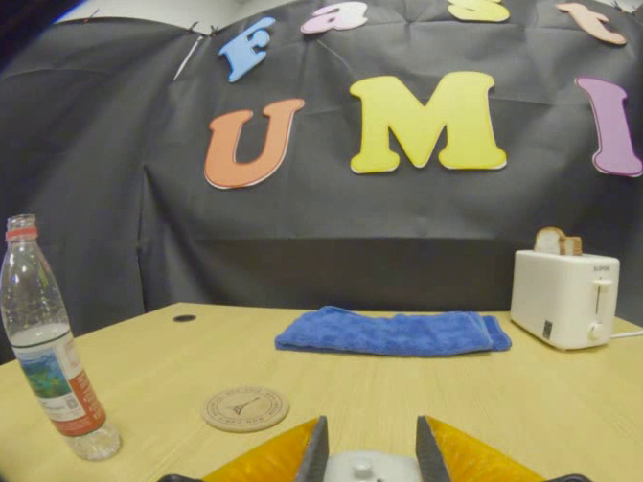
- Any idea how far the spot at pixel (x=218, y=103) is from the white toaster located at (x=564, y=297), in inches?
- 44.5 inches
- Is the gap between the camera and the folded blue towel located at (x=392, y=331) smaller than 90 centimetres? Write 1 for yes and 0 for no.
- 1
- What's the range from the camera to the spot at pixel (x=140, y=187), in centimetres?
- 96.1 centimetres
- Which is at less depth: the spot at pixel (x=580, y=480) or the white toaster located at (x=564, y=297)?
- the spot at pixel (x=580, y=480)
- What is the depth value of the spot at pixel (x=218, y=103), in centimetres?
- 95.9 centimetres
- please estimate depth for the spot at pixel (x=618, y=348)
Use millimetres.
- 315 millimetres
